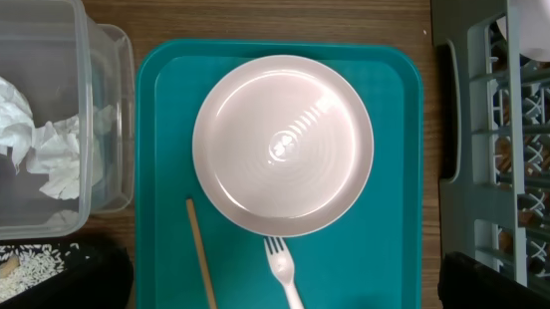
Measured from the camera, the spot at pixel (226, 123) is 342 mm away.
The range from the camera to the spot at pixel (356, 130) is 348 mm.
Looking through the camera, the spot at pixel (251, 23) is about 348 mm away.
